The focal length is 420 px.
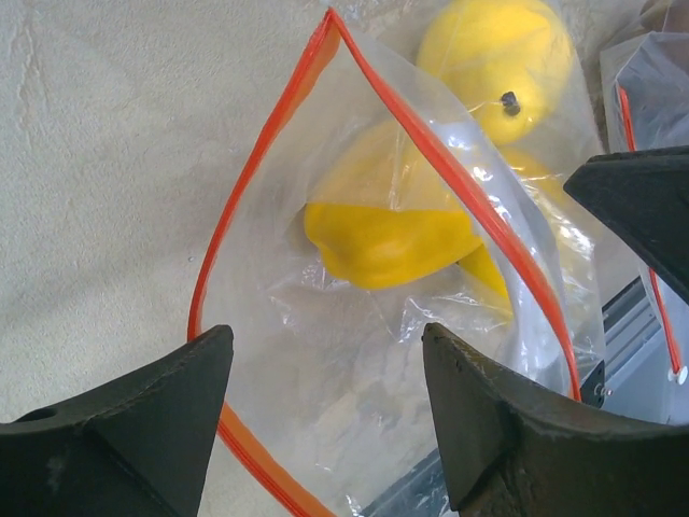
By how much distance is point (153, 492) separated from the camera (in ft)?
0.287

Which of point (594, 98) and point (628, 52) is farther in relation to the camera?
point (594, 98)

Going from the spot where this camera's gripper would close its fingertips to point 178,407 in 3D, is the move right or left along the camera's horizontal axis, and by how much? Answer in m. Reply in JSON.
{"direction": "left", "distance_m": 0.033}

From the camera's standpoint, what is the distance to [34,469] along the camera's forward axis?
55 mm

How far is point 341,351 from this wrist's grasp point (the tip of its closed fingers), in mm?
111

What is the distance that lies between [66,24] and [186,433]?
0.485 ft

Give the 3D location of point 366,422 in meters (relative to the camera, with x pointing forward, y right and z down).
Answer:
(0.283, 0.011, 0.109)

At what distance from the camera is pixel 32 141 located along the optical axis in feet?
0.494

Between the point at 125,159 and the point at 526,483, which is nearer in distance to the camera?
the point at 526,483

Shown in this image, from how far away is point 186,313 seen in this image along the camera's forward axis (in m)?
0.197

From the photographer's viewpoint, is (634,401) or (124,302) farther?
(634,401)

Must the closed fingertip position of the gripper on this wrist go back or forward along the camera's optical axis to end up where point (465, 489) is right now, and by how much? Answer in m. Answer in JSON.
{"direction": "back", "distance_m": 0.050}

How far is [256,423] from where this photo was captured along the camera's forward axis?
234mm

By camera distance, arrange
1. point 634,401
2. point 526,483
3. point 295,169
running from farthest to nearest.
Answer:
point 634,401 → point 295,169 → point 526,483

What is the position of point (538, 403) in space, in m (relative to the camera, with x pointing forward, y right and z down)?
(0.078, 0.035, 0.026)

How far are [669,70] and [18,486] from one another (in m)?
0.323

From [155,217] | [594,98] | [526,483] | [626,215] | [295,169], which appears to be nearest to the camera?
[526,483]

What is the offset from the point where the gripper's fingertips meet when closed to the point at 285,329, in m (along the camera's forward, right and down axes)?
(0.081, -0.027, 0.012)

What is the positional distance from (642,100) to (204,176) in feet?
0.755

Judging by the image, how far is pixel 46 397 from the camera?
6.83 inches

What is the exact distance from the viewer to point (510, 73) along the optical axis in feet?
0.611

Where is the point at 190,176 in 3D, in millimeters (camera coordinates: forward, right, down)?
(183, -70, -38)

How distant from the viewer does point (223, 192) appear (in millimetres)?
193

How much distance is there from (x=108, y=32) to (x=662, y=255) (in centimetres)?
22.0

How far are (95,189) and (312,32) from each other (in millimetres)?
120

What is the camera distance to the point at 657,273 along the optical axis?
0.494ft

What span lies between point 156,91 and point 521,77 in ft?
0.517
